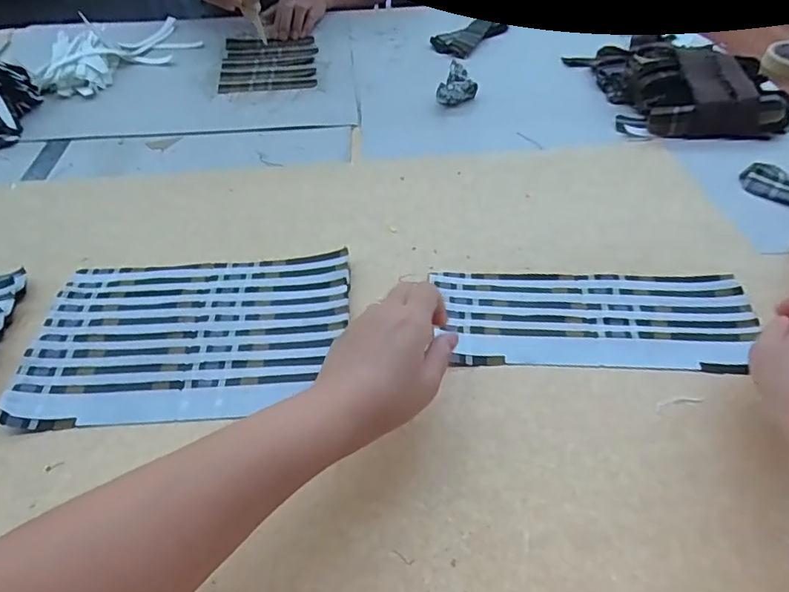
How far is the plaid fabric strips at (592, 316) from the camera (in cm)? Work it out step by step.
Opposite edges: (447, 322), (759, 324)
Real size ≈ 26.2 cm
Size in pixels = √((759 − 447)² + (324 − 322)²) = 312 px
Focal length ≈ 530 px
Distance = focal length × real size ÷ size in pixels = 530 × 26.2 ÷ 312 = 44.5 cm
